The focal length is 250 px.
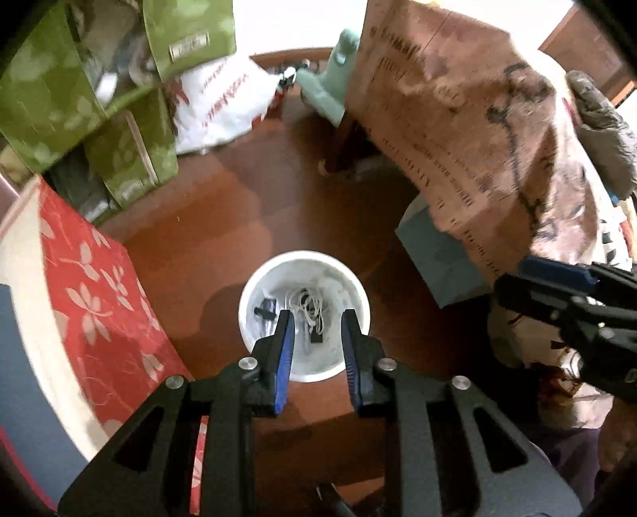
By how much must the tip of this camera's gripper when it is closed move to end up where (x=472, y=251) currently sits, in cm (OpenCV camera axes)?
(21.0, -4.1, 15.6)

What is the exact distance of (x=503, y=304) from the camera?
94 millimetres

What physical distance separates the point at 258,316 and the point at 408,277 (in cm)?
37.0

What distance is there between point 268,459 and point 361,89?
75.5cm

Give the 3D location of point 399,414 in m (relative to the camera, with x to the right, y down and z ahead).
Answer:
(0.022, 0.043, 0.054)

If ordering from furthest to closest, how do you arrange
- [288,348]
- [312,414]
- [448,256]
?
[448,256] > [312,414] > [288,348]

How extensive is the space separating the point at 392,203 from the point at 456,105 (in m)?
0.41

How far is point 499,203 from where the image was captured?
216 mm

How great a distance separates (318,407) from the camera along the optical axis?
453 mm

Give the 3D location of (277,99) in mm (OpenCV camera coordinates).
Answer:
(-124, -467, 614)

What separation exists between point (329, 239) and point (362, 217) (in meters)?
0.11

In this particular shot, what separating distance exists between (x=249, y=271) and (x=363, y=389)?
18.43 inches

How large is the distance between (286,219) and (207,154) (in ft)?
0.96

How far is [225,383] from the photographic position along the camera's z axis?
0.07m

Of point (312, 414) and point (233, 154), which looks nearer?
point (312, 414)

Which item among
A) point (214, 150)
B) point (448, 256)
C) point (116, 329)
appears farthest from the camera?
point (214, 150)

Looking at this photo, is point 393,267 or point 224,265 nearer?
point 224,265

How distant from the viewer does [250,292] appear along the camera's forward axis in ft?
1.06

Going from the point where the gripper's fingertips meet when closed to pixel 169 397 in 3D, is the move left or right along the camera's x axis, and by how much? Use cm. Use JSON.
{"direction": "left", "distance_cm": 4.6}

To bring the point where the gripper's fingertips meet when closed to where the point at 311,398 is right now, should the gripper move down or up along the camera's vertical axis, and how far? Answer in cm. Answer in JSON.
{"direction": "down", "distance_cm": 26.7}

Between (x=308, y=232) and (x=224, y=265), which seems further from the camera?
(x=308, y=232)

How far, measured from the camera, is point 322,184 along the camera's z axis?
24.06 inches

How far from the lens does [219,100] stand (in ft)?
1.56

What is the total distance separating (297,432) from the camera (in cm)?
42.6

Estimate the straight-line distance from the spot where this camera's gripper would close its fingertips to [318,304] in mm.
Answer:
357

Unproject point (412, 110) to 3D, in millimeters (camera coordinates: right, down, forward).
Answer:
(130, -204, 280)

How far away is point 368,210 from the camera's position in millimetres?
616
